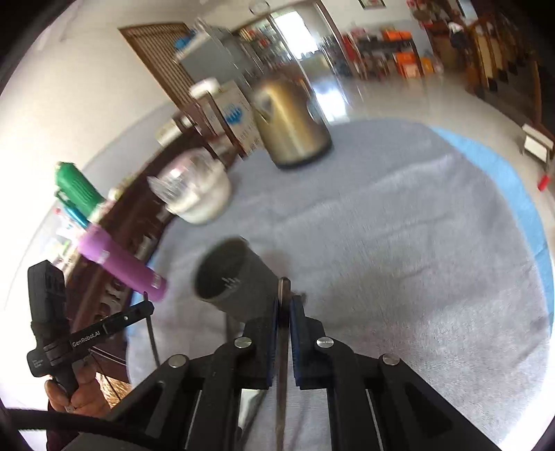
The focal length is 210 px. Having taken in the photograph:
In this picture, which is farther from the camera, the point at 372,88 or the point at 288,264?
the point at 372,88

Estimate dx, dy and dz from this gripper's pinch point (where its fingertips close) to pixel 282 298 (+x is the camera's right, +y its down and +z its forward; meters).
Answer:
(0.000, -0.003, 0.003)

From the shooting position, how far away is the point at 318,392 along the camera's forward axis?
0.179 m

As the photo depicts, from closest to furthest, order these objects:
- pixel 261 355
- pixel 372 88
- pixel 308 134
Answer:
pixel 261 355, pixel 308 134, pixel 372 88

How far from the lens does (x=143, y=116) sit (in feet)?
4.802

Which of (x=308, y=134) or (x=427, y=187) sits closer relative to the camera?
(x=427, y=187)

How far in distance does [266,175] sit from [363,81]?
3882 mm

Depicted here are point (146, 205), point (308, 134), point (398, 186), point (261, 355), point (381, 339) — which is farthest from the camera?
point (146, 205)

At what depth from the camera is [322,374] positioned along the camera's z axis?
0.073 metres

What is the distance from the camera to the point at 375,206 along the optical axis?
29.2 cm

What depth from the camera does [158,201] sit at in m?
0.610

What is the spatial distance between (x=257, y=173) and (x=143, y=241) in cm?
39.6

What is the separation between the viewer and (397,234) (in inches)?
9.71

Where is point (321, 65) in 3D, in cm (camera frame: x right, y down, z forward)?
(82.9, -368.5, 317.8)

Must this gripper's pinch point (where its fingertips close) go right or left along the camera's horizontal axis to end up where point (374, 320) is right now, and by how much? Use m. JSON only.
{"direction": "right", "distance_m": 0.098}

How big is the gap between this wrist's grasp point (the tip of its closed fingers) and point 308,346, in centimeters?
4.3

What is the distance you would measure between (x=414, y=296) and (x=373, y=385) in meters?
0.165

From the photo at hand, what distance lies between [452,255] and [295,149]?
356mm

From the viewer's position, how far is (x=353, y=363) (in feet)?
0.234

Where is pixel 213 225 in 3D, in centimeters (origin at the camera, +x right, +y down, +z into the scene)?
(-15.7, -4.4, 47.7)

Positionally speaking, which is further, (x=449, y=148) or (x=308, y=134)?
(x=308, y=134)

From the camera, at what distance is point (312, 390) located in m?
0.183

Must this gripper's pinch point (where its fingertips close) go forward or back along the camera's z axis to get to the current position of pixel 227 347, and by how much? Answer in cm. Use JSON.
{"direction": "back", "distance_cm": 5.1}

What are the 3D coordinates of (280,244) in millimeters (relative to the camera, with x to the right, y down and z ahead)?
(0, -1, 336)

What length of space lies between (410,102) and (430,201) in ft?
7.882

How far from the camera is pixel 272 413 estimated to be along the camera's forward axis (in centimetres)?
18.2

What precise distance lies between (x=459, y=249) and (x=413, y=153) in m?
0.220
